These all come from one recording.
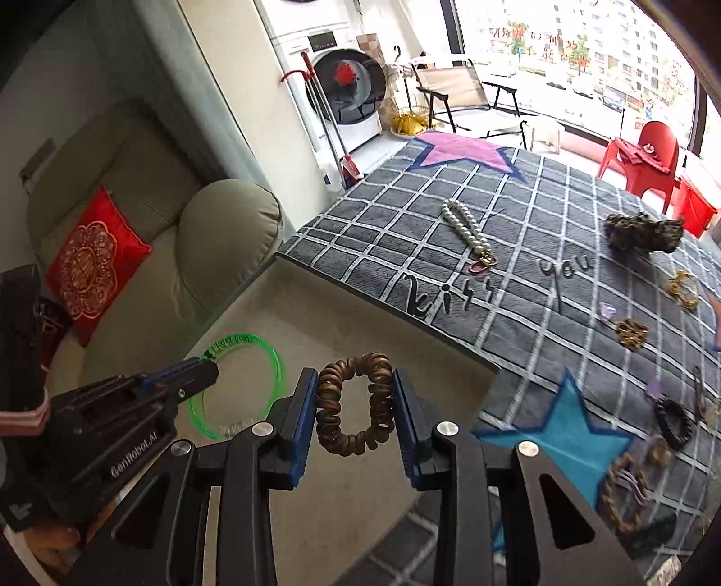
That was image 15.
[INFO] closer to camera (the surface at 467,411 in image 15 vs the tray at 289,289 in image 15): the surface at 467,411 in image 15
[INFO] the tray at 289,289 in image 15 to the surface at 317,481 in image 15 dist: 16.4 centimeters
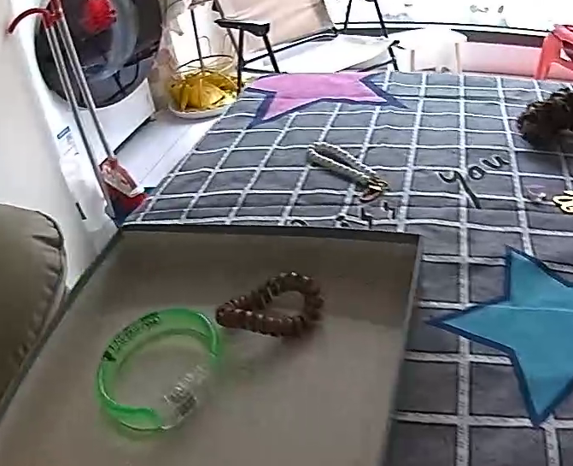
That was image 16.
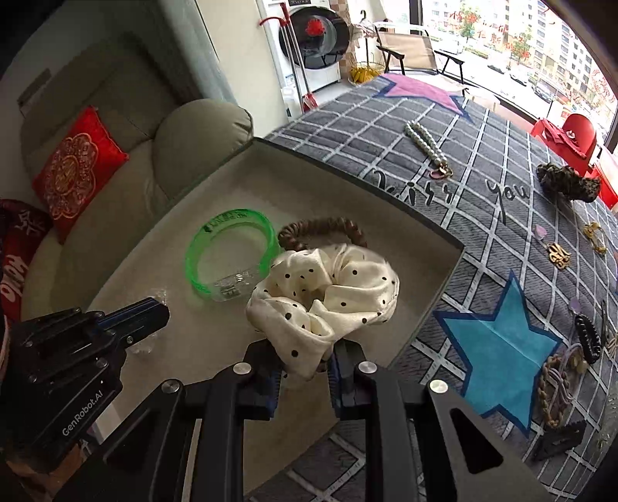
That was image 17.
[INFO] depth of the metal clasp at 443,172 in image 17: 19.2 centimeters
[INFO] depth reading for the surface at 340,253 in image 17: 12.4 centimeters
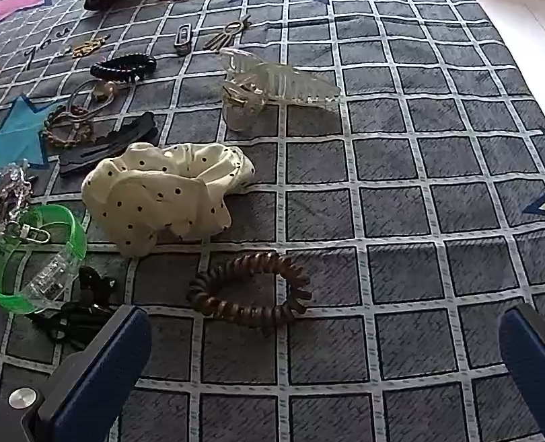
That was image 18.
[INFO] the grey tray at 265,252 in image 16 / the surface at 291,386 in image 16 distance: 9.5 centimeters
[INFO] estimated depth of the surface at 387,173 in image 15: 34.2 centimeters
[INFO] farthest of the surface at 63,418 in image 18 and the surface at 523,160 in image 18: the surface at 523,160 in image 18
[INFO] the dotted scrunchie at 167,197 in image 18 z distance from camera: 19.5 centimeters
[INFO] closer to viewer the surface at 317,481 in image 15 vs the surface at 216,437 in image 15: the surface at 317,481 in image 15
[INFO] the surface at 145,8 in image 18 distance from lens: 41.1 centimeters
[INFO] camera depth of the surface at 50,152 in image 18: 29.8 centimeters
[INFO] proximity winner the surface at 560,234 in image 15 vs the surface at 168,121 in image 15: the surface at 560,234 in image 15
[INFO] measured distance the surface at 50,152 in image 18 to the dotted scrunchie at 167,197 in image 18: 17.2 centimeters
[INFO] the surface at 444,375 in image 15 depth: 16.6 centimeters
